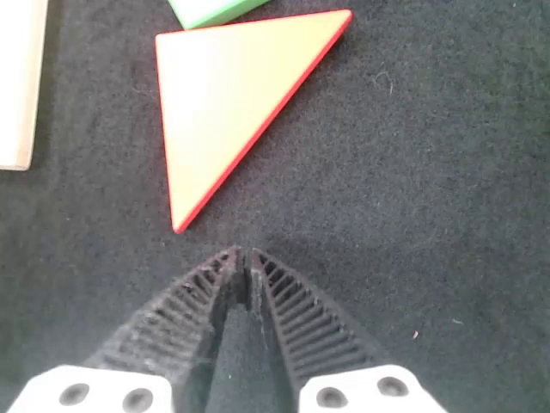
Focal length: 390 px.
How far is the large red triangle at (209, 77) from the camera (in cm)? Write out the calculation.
Real size ≈ 4.9 cm
Edge pixels: (156, 35), (268, 125)
Size in the image = √((268 - 156)² + (125 - 35)²) = 144 px
Distance = focal length · real size / size in the image = 390 · 4.9 / 144 = 13.3 cm
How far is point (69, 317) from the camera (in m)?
0.139
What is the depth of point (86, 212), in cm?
14.0
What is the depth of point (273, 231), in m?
0.139
